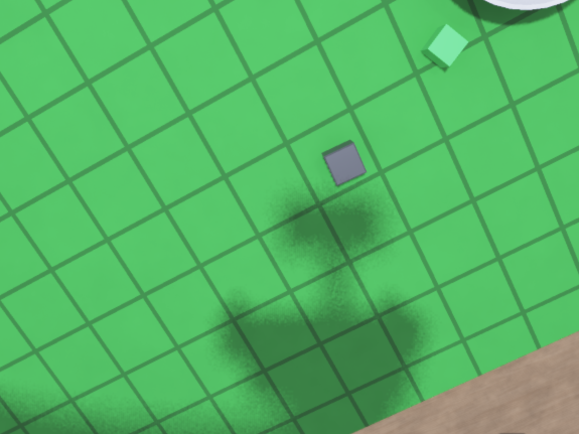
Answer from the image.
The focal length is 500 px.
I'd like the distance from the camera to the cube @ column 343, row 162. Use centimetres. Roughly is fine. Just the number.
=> 40
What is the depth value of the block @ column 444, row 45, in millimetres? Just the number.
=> 380
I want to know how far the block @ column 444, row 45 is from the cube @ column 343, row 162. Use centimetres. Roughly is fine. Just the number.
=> 11
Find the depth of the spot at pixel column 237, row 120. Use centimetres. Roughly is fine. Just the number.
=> 41
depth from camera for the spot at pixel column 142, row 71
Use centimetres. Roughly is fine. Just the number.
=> 40
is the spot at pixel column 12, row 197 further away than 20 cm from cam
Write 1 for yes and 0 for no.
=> 1
